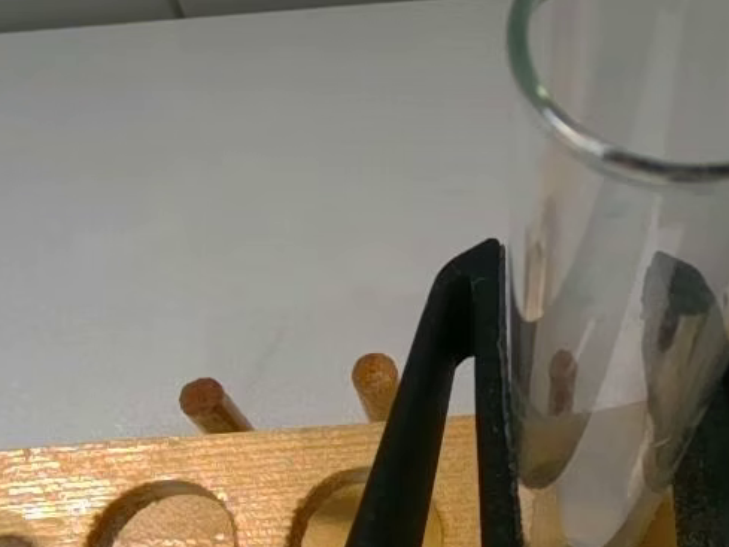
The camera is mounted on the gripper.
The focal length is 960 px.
How far away does the spot at pixel column 26, row 386 sit from the point where this was shot (millimetres)? Just the number. Answer: 270
How far away from the viewer does the spot at pixel column 391, row 544 sit (millimetres)? Just the number. Answer: 86
Next, the distance between the spot at pixel column 445, row 78 and the spot at pixel column 215, row 415. (in millimetres) Just the number. Answer: 166
Is the distance from the camera to the spot at pixel column 215, row 415 greater than the distance to the spot at pixel column 445, row 78? Yes or no? Answer: no
Estimate the distance between the camera and the spot at pixel column 471, row 471. (in millimetres) Just the number. Answer: 139
Would you say the spot at pixel column 216, row 218 lies more than 200 millimeters from where the camera is? Yes or no? Answer: yes
depth of the spot at pixel column 131, row 397
(in millimetres) Just the number. Answer: 263
